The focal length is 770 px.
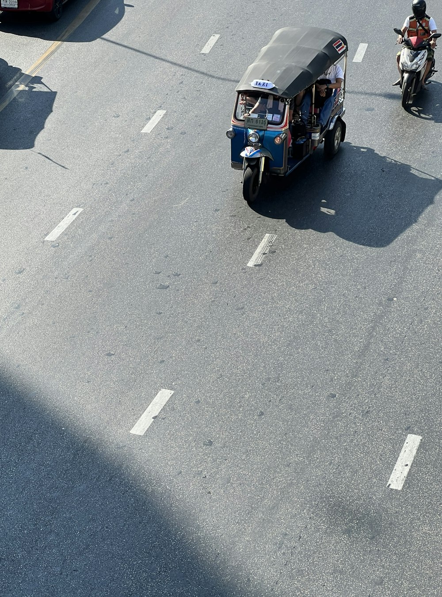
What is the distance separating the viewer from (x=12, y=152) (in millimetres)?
14516

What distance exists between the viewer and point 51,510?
8047 millimetres

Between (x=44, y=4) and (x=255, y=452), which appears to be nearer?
(x=255, y=452)

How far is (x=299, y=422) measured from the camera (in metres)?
8.81

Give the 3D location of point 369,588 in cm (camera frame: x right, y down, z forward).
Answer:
(138, 269, 714)

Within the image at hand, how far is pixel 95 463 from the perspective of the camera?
8500mm

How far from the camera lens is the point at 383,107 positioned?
15.0m

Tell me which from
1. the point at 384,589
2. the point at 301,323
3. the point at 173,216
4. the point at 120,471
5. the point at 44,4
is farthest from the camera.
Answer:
the point at 44,4

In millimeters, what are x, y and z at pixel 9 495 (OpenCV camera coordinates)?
(-2267, 2108, 8250)

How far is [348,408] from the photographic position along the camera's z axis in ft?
29.3

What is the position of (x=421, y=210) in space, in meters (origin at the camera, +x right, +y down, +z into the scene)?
(3.19, -1.40, 12.27)

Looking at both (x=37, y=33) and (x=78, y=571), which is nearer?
(x=78, y=571)

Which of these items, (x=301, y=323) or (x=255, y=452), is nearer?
(x=255, y=452)

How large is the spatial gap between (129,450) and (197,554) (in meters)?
1.59

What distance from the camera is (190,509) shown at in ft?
26.1

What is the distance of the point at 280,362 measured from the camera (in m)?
9.65

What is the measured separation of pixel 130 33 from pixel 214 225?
8.30 m

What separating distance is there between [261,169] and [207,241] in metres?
1.45

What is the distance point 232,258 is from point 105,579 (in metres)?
5.48

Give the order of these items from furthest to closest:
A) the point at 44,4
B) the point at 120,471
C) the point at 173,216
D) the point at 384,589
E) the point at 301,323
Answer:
1. the point at 44,4
2. the point at 173,216
3. the point at 301,323
4. the point at 120,471
5. the point at 384,589

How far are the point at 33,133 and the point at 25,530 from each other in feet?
30.3

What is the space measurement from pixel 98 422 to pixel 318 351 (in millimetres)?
2881

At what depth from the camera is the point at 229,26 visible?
18.4 m
